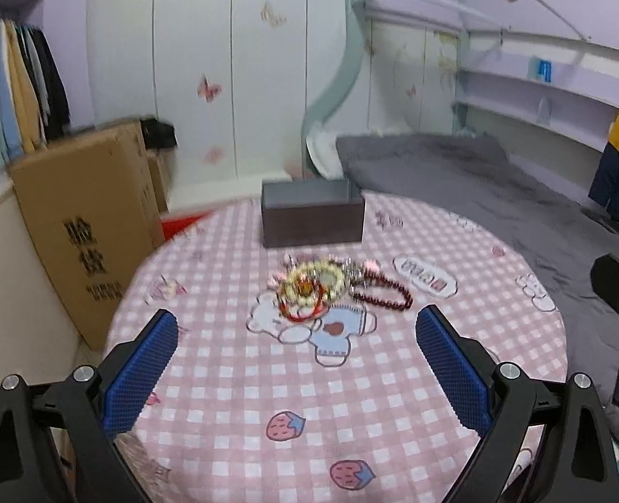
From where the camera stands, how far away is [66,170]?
63.9cm

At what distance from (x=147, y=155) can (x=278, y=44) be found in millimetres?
856

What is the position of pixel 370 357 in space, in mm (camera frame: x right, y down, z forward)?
(57, 100, 267)

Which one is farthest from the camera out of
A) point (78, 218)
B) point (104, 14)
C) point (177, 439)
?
point (104, 14)

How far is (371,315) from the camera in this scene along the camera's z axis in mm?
313

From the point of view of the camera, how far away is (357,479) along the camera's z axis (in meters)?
0.169

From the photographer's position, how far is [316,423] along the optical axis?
0.695 feet

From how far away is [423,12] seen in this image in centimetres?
130.2

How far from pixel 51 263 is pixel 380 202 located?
106.2 centimetres

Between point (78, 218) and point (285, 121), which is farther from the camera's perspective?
point (285, 121)

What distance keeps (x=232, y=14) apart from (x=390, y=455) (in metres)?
1.638

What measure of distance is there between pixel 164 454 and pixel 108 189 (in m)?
0.803

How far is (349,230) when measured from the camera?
0.420 metres

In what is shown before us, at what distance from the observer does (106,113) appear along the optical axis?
3.692ft

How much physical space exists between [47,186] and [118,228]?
279 mm

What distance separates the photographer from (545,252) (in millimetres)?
732

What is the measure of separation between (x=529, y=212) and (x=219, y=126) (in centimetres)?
147.2

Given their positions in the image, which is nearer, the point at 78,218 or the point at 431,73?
the point at 78,218

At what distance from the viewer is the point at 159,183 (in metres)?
1.134

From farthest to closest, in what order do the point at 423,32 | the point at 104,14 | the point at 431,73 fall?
the point at 431,73, the point at 423,32, the point at 104,14

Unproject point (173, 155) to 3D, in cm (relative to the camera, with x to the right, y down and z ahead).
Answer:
(-70.0, -48.5, 138.0)

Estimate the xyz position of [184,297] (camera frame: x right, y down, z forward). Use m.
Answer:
(-0.147, 0.057, 0.331)

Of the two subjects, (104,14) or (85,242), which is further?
(104,14)
